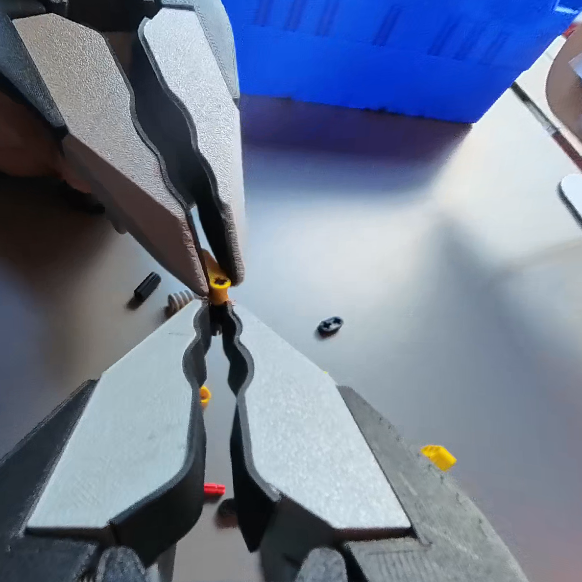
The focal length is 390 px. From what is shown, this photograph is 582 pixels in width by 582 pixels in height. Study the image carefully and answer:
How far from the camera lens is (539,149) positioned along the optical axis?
0.446 m

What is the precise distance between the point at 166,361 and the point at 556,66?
14.84 inches

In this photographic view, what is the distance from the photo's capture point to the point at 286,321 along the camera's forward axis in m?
0.227

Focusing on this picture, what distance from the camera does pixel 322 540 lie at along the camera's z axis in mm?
61

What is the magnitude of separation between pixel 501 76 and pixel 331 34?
0.512 feet

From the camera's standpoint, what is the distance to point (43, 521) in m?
0.053

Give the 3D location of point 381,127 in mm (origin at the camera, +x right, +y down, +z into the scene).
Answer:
(70, -135, 387)

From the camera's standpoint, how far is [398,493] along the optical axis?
0.230ft

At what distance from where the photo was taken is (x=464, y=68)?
381 mm

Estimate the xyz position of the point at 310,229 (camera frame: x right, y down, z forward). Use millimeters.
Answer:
(9, -38, 280)

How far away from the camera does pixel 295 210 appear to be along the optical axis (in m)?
0.287

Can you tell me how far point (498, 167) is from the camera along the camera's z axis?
0.403 m

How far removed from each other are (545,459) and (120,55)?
0.919 feet

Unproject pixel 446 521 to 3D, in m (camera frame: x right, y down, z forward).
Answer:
(0.025, 0.039, 0.067)

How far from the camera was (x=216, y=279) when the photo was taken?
133 millimetres
